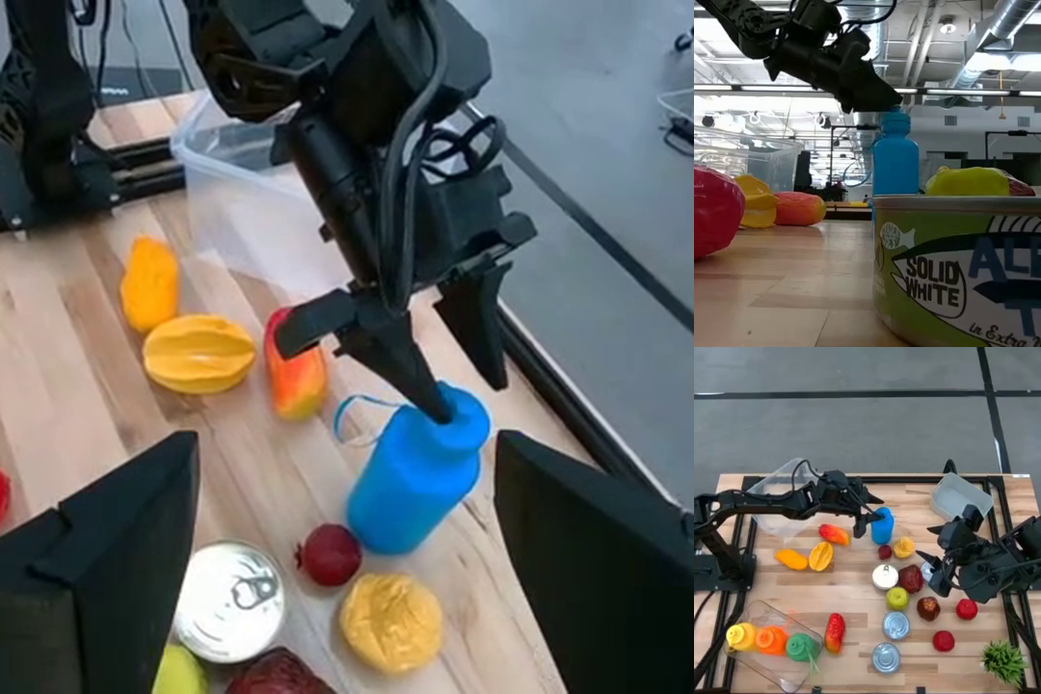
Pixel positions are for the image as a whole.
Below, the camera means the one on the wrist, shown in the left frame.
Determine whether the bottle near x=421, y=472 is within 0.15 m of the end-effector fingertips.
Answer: Nope.
